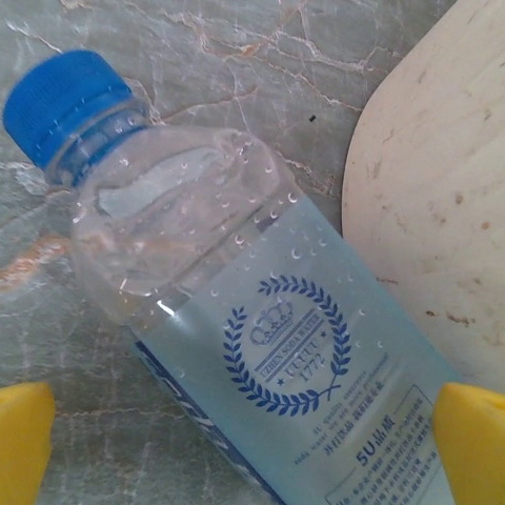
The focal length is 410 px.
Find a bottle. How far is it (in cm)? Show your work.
Position in the image: (255, 312)
Edges: (148, 365), (323, 217)
Size in the image = sqrt((323 - 148)^2 + (365 - 217)^2) = 229 px
Physical size: about 5.2 cm
Distance = focal length * physical size / size in the image = 410 * 5.2 / 229 = 9.3 cm
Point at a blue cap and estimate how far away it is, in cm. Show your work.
Position in the image: (73, 86)
Edges: (13, 138), (106, 62)
Size in the image = sqrt((106 - 13)^2 + (138 - 62)^2) = 120 px
Physical size: about 3.0 cm
Distance = focal length * physical size / size in the image = 410 * 3.0 / 120 = 10.2 cm
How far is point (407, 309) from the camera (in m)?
0.128
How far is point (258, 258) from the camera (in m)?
0.088
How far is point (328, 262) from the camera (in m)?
0.093
